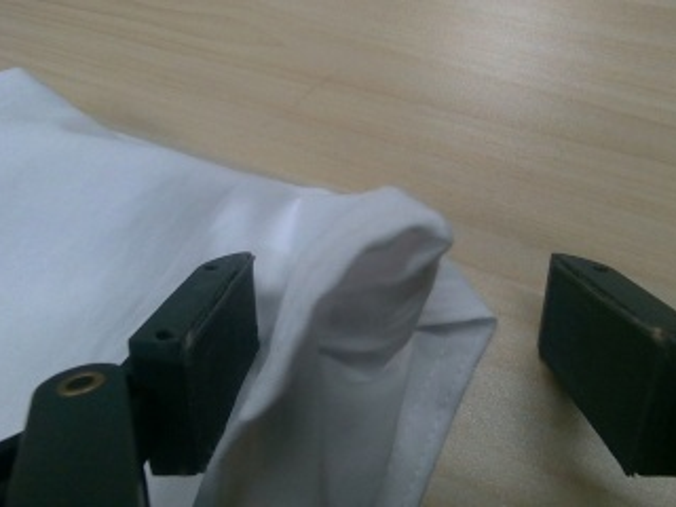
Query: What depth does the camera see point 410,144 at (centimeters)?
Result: 13.4
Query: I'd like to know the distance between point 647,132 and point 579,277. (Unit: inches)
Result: 3.0
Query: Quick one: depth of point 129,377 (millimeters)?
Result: 63
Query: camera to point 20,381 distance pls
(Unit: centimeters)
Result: 10.1
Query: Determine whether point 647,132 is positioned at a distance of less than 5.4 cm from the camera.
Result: no
